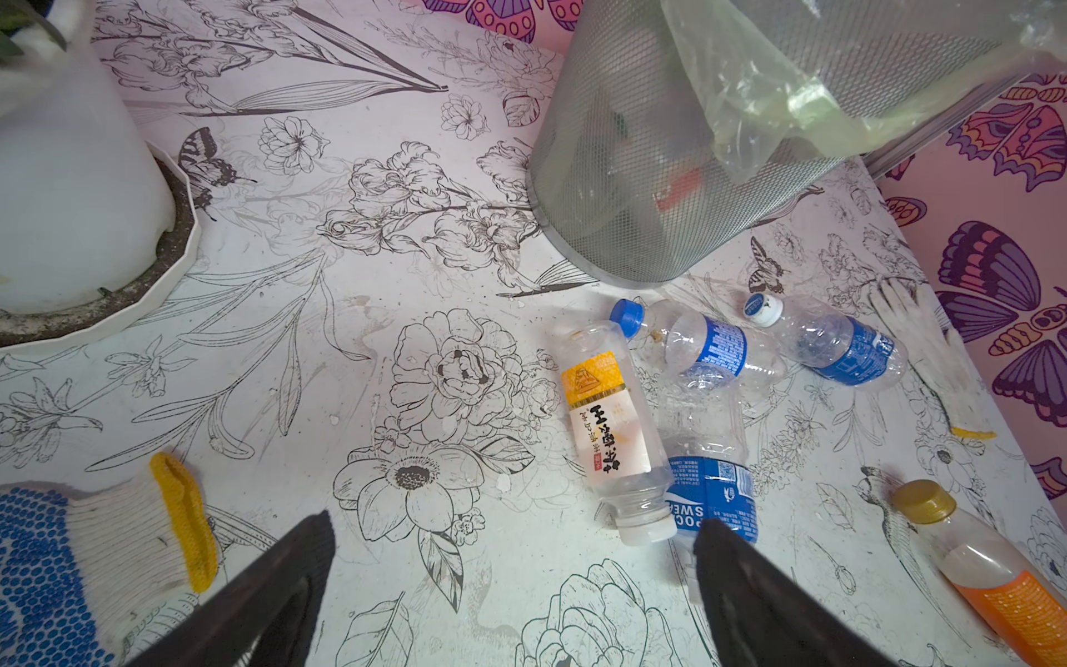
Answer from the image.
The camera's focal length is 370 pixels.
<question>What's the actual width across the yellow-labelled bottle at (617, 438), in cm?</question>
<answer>6.3 cm</answer>
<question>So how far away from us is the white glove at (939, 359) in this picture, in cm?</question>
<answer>51.1 cm</answer>
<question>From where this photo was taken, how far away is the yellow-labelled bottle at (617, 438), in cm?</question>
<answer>27.8 cm</answer>
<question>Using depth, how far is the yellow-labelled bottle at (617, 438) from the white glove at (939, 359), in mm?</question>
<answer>558 mm</answer>
